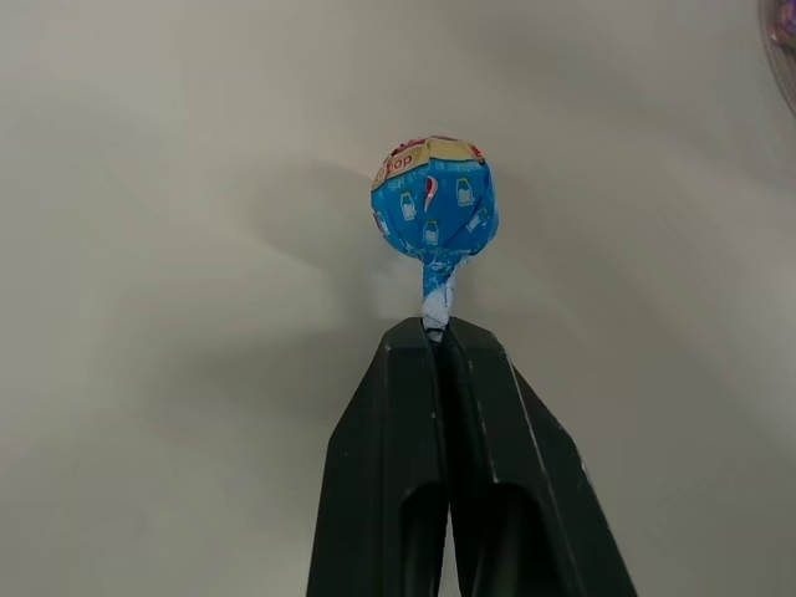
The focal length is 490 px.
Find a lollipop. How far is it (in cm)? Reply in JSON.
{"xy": [432, 195], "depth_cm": 9.1}
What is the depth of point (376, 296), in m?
0.107
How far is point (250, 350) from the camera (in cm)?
9.8
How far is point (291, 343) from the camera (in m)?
0.100
